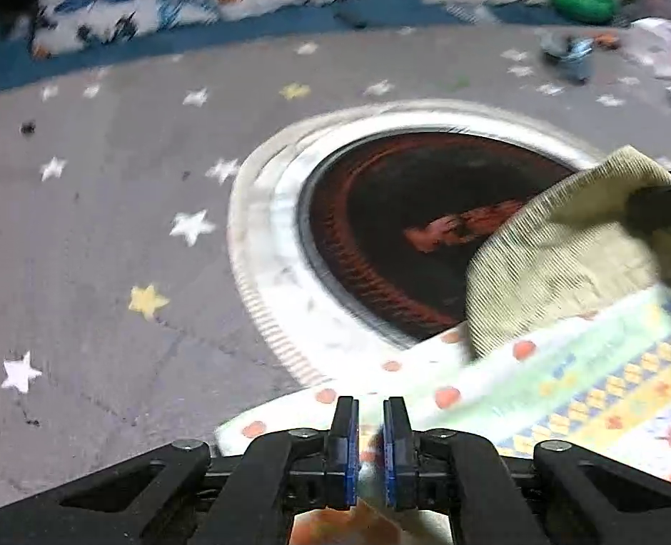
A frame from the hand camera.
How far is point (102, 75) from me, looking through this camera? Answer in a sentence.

I'd estimate 47.0 centimetres.

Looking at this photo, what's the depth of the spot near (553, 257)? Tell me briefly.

Roughly 23.3 centimetres.

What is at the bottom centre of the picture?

A black two-fingered gripper

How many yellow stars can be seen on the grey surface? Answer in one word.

Two

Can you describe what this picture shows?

A black gripper reaches over a grey star-patterned surface with a black round object ringed in white, a colourful patterned cloth and a piece of olive-beige fabric.

